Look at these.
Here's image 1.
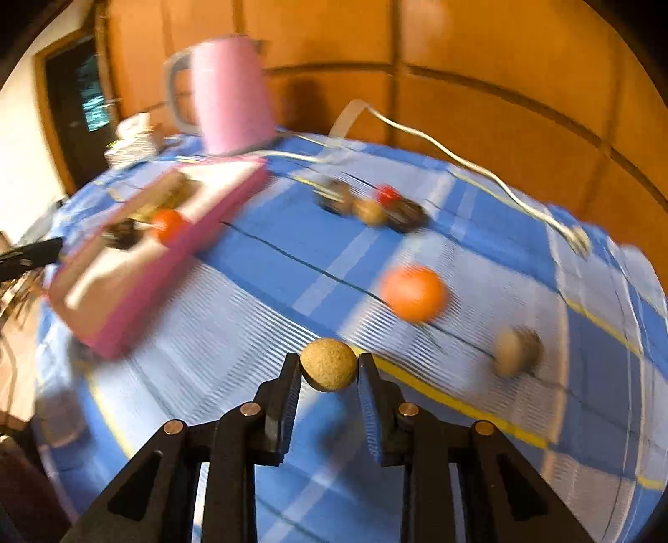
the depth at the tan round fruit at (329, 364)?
Estimated at 10.8 cm.

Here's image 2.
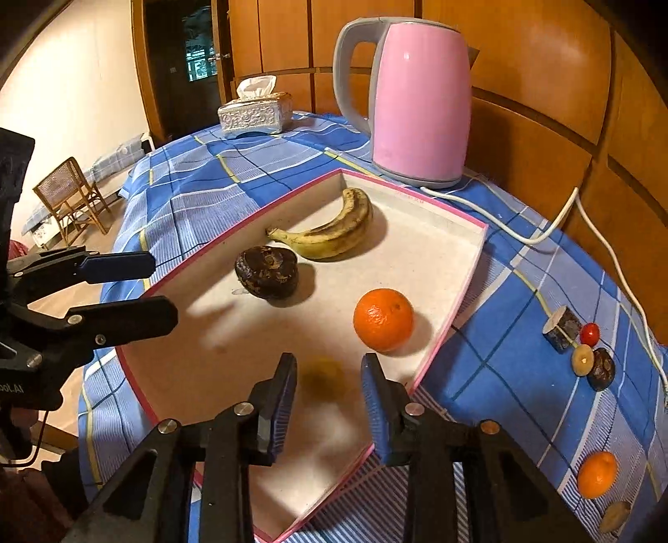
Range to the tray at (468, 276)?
That's 17.5 cm.

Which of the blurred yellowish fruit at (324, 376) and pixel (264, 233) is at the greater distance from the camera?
It's pixel (264, 233).

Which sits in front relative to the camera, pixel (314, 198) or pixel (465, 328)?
Pixel (465, 328) is nearer the lens.

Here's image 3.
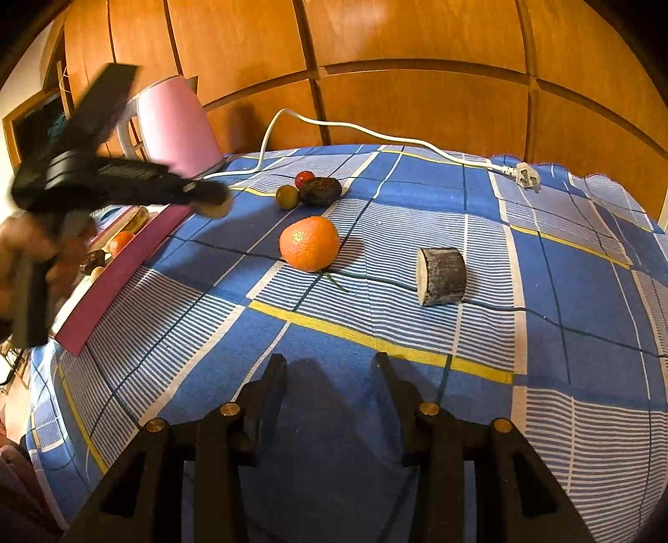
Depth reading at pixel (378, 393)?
I'd say 10.4 cm.

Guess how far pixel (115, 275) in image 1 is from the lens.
It's about 21.0 cm away.

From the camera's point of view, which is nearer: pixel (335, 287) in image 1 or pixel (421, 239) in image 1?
Closer: pixel (335, 287) in image 1

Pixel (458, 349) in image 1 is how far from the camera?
The camera is 15.9 cm from pixel (458, 349) in image 1.

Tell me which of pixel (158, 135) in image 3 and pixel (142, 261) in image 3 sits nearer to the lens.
Going with pixel (142, 261) in image 3.

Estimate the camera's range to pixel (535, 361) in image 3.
The camera is 10.2 cm from pixel (535, 361) in image 3.

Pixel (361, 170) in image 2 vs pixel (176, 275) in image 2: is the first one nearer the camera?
No.

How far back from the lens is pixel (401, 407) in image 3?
Around 7.7 cm.

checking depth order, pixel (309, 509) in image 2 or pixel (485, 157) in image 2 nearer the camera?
That would be pixel (309, 509) in image 2.

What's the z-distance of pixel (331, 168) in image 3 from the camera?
It's 33.2 cm away.

